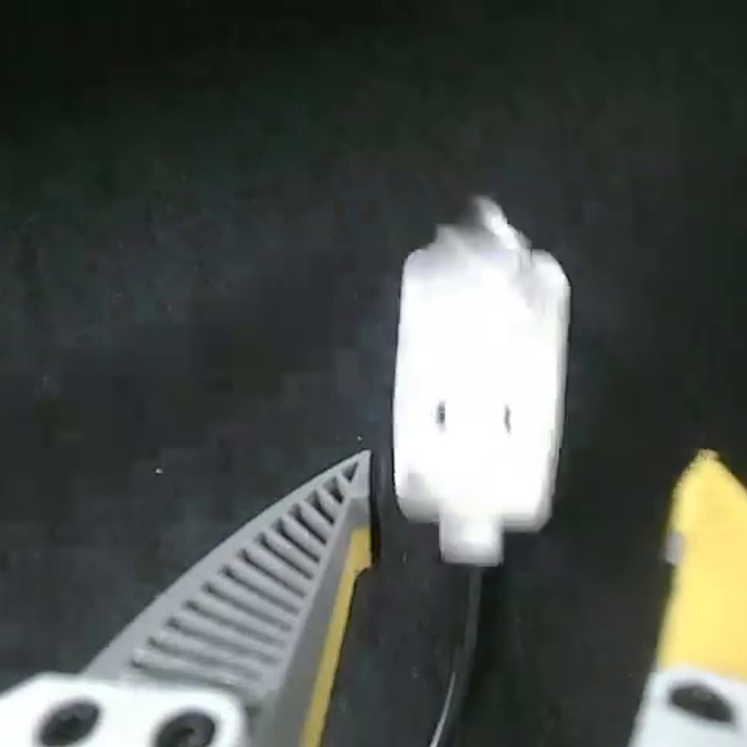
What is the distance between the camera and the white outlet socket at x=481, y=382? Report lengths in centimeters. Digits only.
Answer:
12.4
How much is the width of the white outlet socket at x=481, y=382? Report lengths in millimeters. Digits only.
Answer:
30
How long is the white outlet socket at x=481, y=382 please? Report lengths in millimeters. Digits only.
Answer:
72
